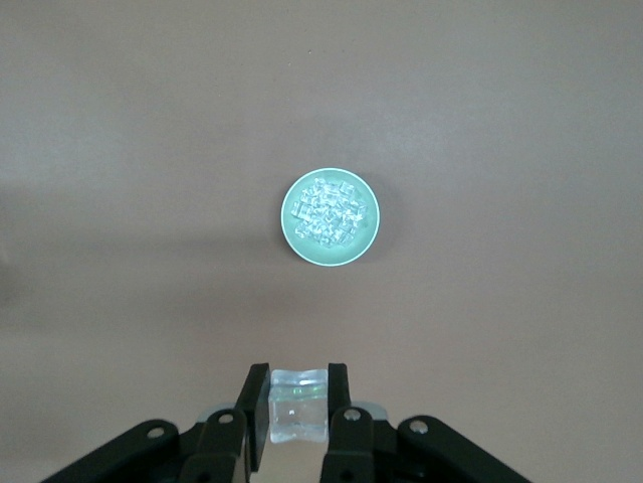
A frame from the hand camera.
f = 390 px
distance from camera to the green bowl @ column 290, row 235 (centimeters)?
Approximately 54.9 cm

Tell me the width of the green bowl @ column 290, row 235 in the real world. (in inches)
Approximately 5.4 in

